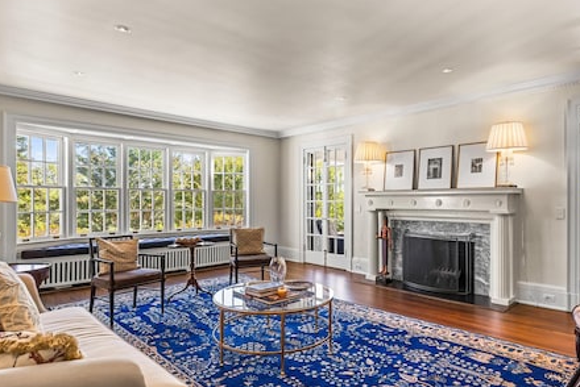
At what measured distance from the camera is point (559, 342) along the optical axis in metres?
2.92

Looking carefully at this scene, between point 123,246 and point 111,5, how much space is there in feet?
7.55

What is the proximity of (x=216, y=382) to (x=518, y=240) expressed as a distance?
3584 mm

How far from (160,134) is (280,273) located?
3.79 meters

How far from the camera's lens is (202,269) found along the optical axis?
246 inches

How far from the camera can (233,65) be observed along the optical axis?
3808 millimetres

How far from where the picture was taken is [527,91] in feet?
13.5

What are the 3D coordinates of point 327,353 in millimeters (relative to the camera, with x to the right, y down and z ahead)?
(296, 1229, 2865)

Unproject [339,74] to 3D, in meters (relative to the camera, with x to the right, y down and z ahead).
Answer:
(0.53, -1.24, 3.99)

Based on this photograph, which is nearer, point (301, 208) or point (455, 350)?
point (455, 350)

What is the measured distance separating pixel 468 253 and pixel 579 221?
1190mm

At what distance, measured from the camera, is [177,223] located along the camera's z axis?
6.44 metres

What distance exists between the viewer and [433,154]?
498cm

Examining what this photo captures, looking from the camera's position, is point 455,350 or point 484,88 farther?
point 484,88

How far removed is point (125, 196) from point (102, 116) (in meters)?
1.18

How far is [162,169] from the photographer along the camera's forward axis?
632cm

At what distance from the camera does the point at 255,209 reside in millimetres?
7168

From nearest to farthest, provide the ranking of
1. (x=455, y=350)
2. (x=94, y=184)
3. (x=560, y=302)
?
(x=455, y=350)
(x=560, y=302)
(x=94, y=184)

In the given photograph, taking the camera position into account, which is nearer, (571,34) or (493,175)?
(571,34)

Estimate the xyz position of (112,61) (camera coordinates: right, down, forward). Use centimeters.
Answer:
(-165, -124, 382)

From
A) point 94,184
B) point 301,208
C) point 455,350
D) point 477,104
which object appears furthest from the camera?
point 301,208

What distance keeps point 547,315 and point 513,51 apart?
2.62 m

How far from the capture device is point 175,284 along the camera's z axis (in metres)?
5.20
